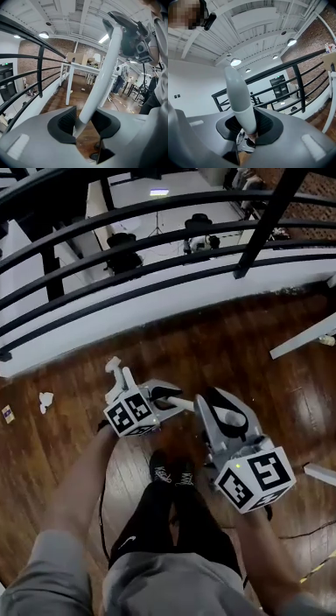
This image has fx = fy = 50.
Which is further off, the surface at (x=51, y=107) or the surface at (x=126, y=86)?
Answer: surface at (x=126, y=86)
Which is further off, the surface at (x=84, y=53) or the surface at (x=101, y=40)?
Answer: surface at (x=84, y=53)
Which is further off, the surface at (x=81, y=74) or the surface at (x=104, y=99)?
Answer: surface at (x=81, y=74)
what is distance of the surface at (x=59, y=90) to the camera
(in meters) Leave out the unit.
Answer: 1.30
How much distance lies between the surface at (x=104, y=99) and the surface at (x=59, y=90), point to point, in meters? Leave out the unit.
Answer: 1.16
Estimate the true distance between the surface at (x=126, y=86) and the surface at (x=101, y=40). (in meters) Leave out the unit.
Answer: 3.01
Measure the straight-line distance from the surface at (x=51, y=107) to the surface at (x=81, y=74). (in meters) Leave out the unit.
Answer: 3.30
